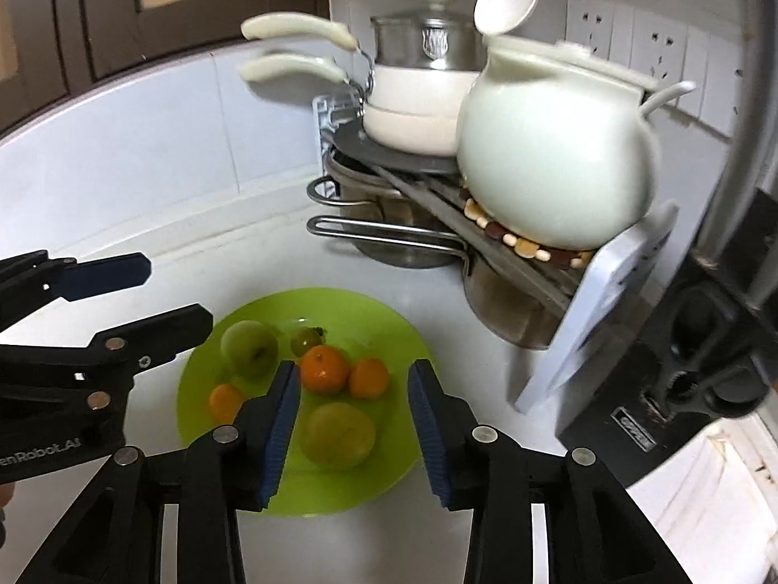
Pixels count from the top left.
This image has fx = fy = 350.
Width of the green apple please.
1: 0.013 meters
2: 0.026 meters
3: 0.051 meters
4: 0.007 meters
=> 3
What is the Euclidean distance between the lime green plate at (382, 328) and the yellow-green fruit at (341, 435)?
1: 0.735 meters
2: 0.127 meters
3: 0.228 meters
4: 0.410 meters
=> 2
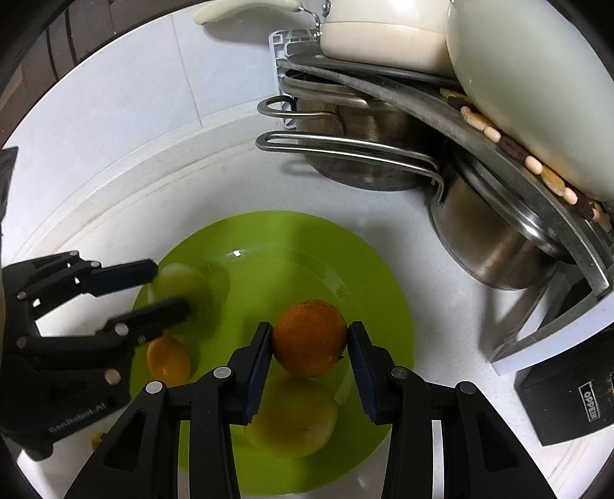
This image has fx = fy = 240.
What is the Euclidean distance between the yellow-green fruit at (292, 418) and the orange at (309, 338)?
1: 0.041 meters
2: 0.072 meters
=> 1
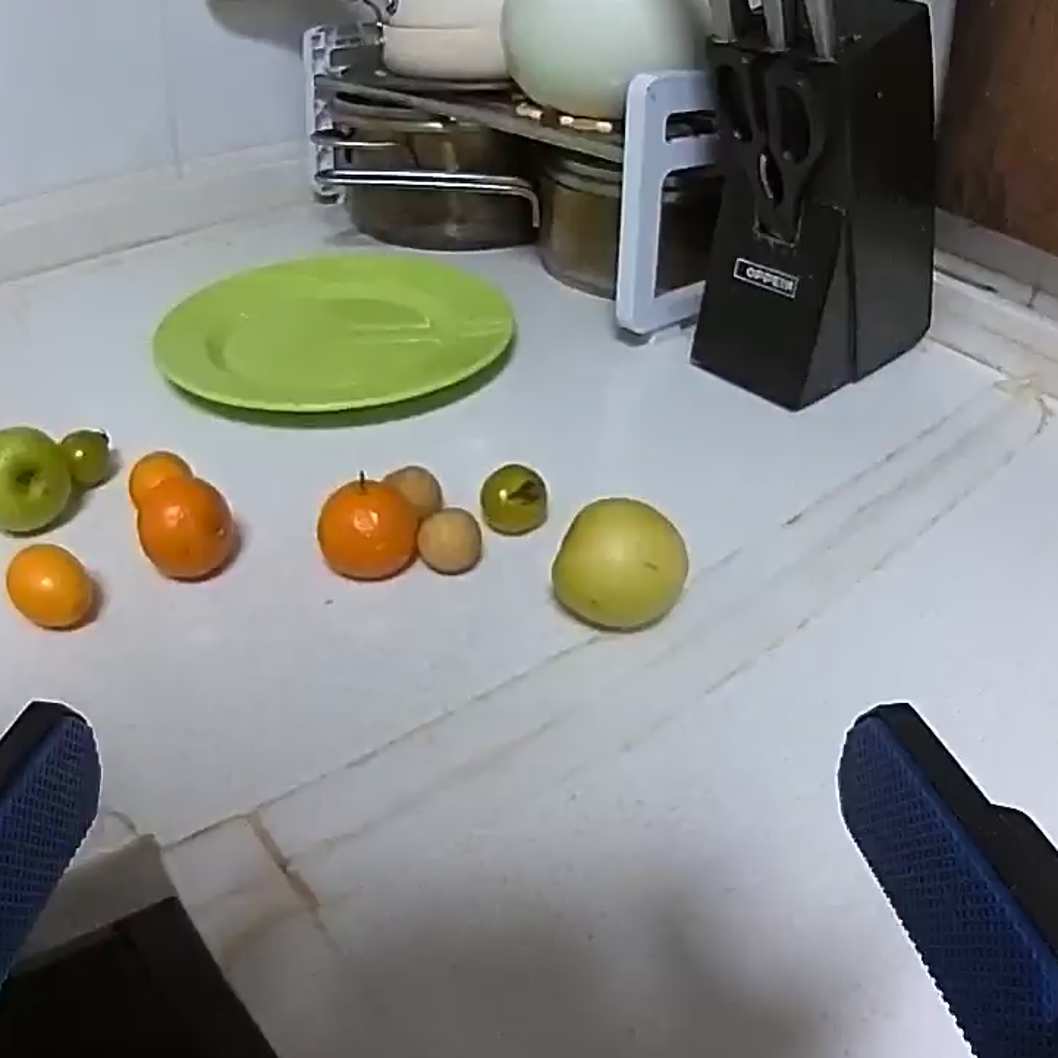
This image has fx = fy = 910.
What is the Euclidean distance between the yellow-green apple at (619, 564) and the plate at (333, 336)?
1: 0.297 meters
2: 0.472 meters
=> 1
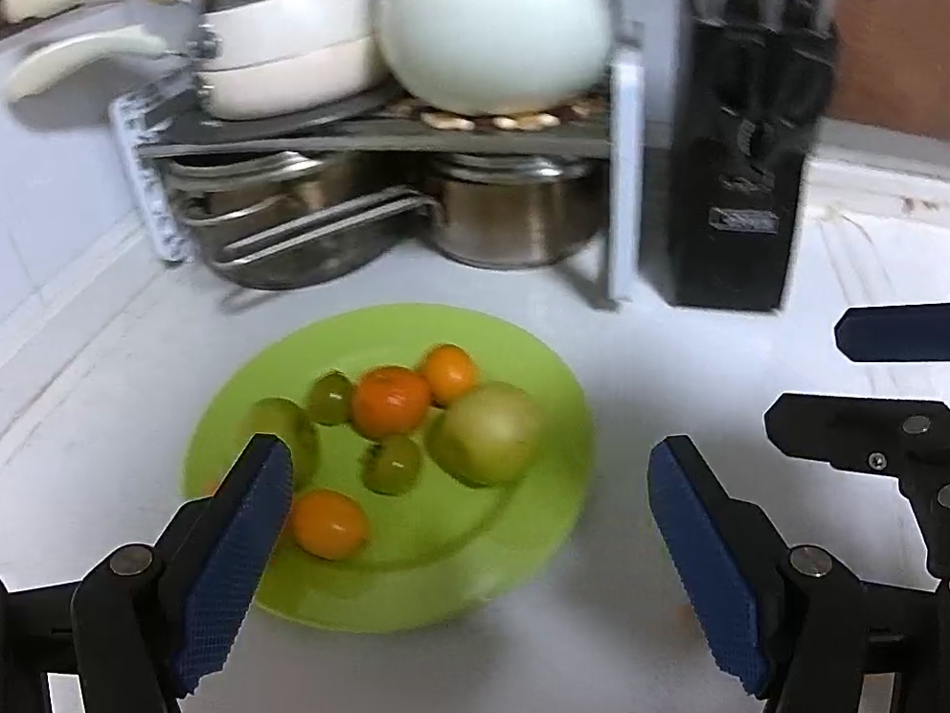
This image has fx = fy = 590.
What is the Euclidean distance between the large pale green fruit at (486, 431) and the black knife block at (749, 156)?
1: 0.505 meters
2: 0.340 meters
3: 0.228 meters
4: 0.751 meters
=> 3
